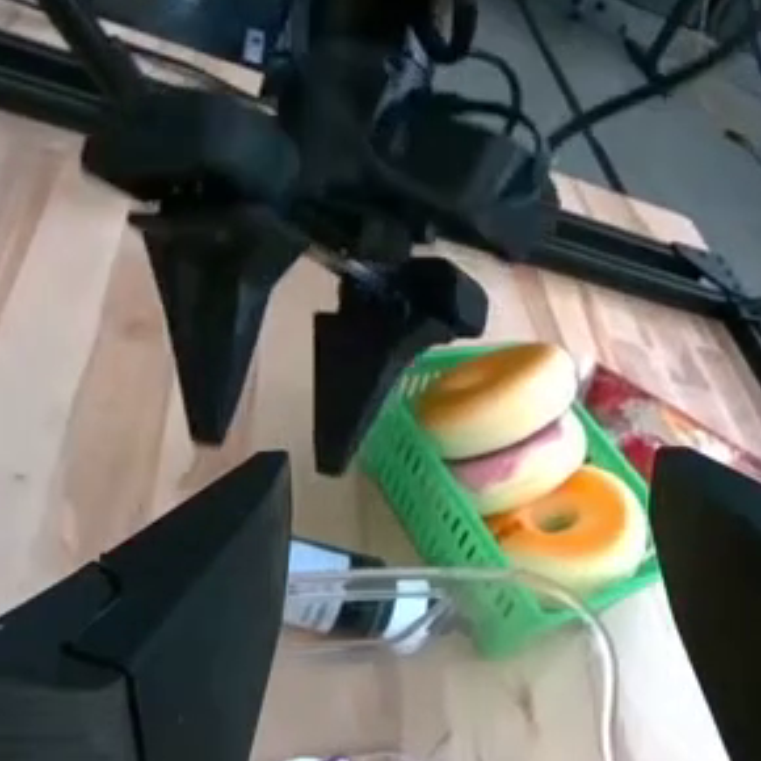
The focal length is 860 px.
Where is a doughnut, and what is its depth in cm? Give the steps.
Position in the image: (499, 394)
Edges: (432, 431), (571, 362)
Size in pixels = sqrt((571 - 432)^2 + (431 - 362)^2) = 155 px
Physical size ≈ 7.5 cm
Depth = focal length * physical size / size in pixels = 860 * 7.5 / 155 = 41.6 cm
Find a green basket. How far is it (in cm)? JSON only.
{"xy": [510, 617], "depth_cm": 36.4}
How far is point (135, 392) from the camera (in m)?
0.42
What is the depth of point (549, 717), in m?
0.38
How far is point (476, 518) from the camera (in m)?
0.37
